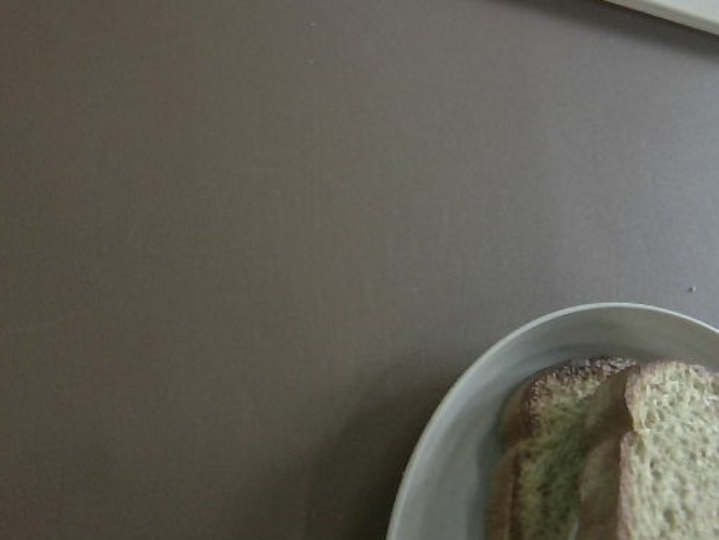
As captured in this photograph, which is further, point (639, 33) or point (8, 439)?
point (639, 33)

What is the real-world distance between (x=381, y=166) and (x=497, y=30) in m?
0.097

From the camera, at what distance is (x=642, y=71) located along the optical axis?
1.078ft

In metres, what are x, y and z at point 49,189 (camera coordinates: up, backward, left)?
(0.026, -0.224, 0.099)

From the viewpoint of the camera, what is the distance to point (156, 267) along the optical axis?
227 millimetres

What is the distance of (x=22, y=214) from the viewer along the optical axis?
219 mm

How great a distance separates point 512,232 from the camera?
27.5 centimetres

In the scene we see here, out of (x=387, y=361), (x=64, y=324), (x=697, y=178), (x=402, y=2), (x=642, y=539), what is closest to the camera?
(x=642, y=539)

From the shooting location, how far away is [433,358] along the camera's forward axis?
0.247 m

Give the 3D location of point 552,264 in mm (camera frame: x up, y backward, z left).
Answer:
(2, -276, -78)

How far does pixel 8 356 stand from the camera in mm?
206

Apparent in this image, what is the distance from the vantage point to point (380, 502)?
0.225 m

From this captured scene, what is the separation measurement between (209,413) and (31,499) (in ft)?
0.172

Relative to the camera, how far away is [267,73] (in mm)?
262

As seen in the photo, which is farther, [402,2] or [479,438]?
[402,2]

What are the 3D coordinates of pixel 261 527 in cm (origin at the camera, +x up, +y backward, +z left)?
(-7.7, -21.3, 2.9)

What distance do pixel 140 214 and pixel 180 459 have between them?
0.080 meters

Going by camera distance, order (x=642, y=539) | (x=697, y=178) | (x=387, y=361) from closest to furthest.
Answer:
1. (x=642, y=539)
2. (x=387, y=361)
3. (x=697, y=178)

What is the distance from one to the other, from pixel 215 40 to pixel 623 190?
0.603 ft

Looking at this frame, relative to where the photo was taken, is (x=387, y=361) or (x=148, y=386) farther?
(x=387, y=361)

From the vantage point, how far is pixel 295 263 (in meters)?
0.243

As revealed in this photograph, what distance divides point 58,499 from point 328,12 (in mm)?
201

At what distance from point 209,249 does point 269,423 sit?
0.199ft
